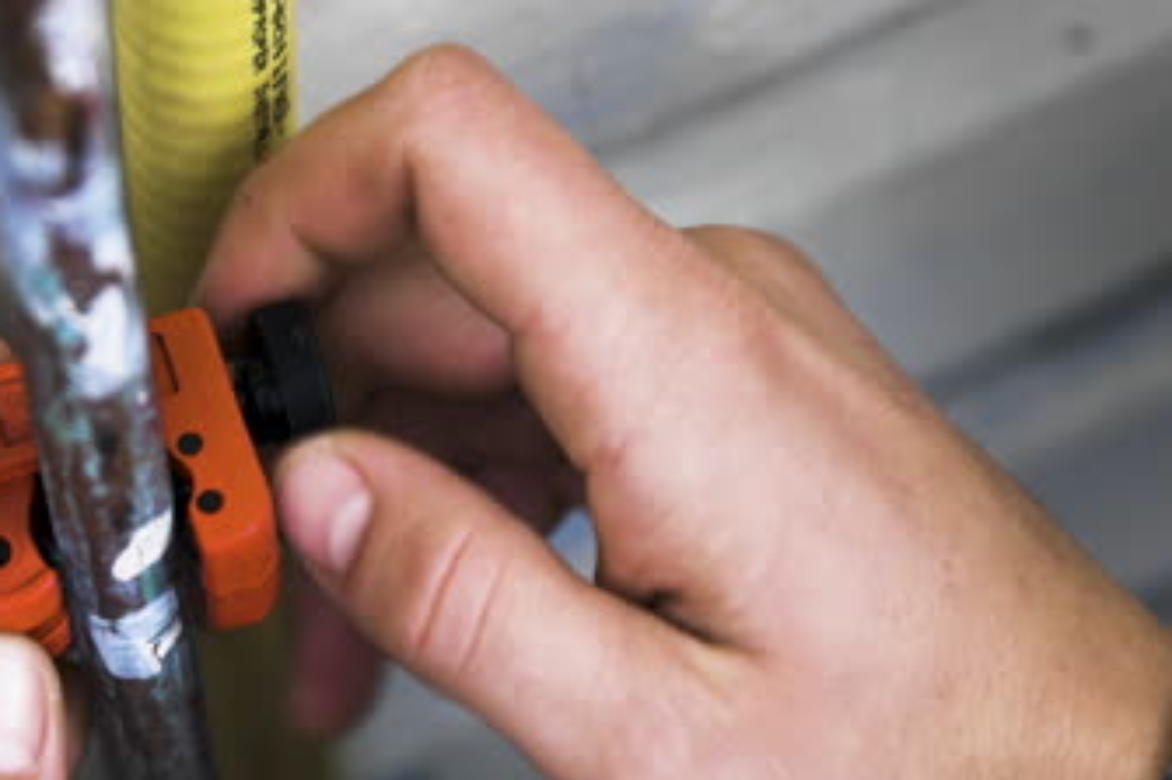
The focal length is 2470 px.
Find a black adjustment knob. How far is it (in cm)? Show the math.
Location: (285, 376)
Endpoints: (278, 306), (288, 438)
Size in the image = √((288 − 278)² + (438 − 306)²) = 132 px
Actual size ≈ 1.8 cm
Distance = focal length × actual size / size in the image = 2470 × 1.8 / 132 = 33.7 cm
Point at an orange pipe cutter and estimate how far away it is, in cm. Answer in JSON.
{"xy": [204, 463], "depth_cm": 31.3}
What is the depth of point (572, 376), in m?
0.330
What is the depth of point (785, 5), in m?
0.417
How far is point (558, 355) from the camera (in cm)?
33.0
